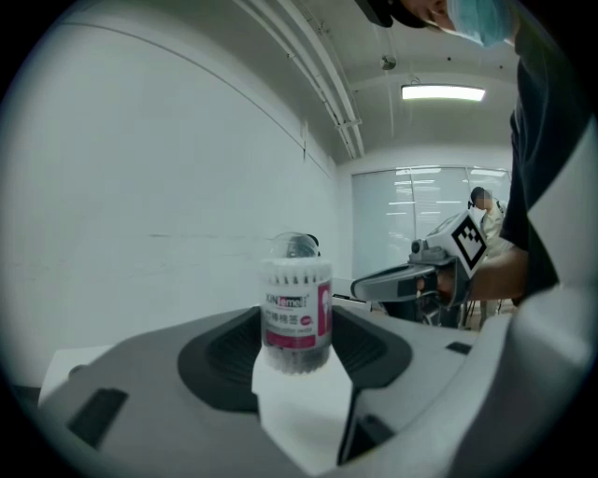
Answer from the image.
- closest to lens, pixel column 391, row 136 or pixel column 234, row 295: pixel column 234, row 295
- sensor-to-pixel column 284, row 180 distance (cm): 121
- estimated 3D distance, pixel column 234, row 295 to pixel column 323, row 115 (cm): 321
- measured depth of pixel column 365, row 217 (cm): 240
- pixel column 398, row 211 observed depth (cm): 212
